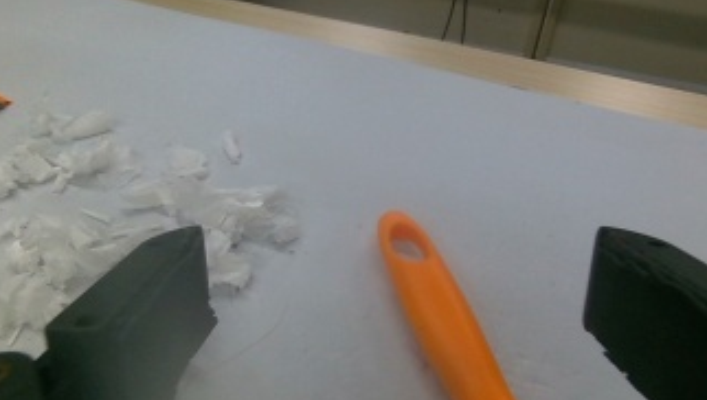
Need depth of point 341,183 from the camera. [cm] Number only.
26
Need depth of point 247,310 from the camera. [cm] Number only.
20
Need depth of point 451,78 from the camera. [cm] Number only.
36
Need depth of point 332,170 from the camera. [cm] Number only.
27
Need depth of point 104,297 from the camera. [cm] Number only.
7
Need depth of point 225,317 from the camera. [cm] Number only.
19
